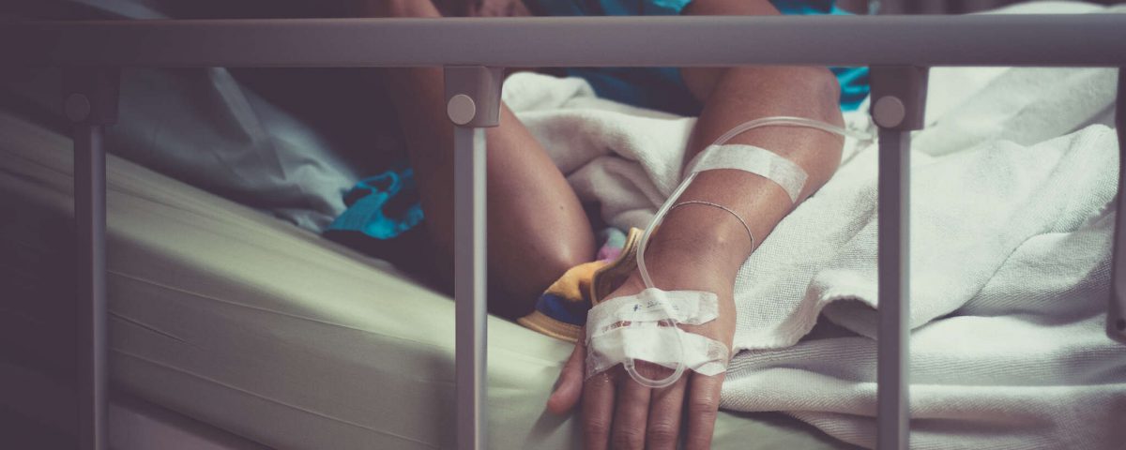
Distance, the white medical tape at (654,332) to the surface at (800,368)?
Estimated: 4 in.
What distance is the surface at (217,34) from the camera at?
It's about 25 in away.
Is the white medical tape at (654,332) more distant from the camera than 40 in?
No.
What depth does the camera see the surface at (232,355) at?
Maybe 28 in.
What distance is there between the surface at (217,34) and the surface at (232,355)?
roughly 8 in
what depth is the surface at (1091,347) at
Close to 26 in.
